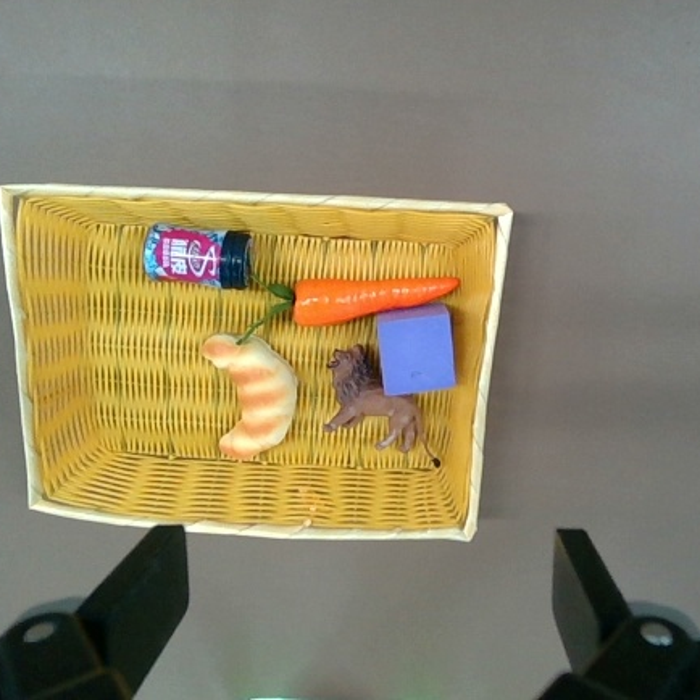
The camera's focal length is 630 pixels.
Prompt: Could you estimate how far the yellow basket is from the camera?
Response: About 572 millimetres

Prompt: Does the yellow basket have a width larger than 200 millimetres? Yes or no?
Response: Yes

